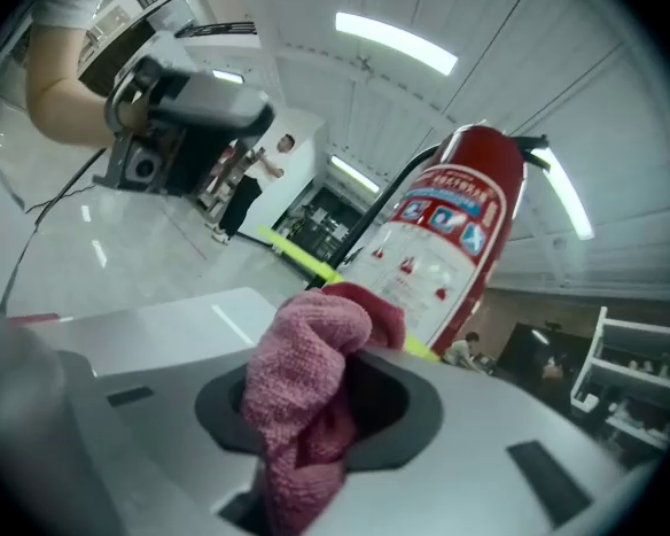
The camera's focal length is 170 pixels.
3D distance between pixel 357,103 and pixel 380,129 (feet): 1.9
pixel 182,219 camera range (feet): 5.4
greater camera distance (pixel 359,177, pixel 357,103): pixel 359,177
depth at pixel 324,124 (feet): 9.5
